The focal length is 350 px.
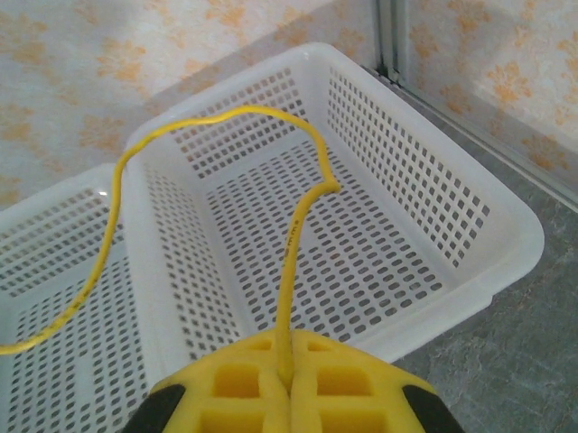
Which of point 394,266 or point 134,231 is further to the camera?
point 394,266

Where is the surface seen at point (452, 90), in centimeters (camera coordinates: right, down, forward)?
(22.2, -17.0, 48.6)

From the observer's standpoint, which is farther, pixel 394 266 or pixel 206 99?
pixel 206 99

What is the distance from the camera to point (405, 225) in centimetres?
35.7

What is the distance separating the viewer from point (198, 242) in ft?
1.23

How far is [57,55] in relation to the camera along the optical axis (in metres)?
0.37

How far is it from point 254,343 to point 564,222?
14.23 inches

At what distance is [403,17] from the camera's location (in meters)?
0.49

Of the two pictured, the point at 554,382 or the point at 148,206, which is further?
the point at 148,206

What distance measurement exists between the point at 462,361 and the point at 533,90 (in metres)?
0.30

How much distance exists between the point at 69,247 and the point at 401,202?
0.39 meters

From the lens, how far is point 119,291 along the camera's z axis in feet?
1.33

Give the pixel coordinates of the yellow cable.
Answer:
[291, 244]

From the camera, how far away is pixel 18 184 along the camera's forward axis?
43.8 cm

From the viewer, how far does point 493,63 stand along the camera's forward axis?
0.41 meters

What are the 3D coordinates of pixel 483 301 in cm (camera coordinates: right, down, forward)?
(11.3, 5.2, 20.8)

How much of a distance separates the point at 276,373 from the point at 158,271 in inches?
9.42

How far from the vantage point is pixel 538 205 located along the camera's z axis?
34.4 centimetres
